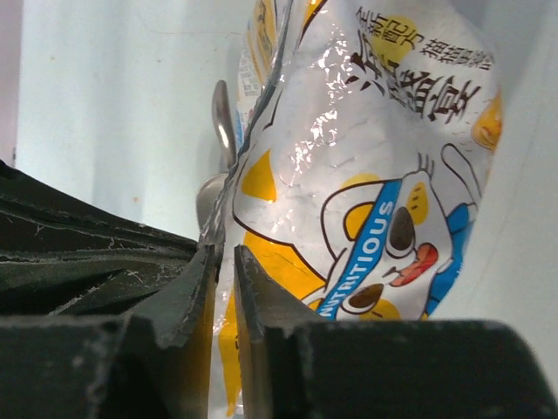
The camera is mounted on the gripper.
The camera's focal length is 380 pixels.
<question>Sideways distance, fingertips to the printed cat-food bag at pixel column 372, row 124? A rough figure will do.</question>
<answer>The arm's lateral step to align the jaws with the printed cat-food bag at pixel column 372, row 124 is 6 centimetres to the right.</answer>
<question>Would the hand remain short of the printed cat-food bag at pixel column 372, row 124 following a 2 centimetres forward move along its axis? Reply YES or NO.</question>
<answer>YES</answer>
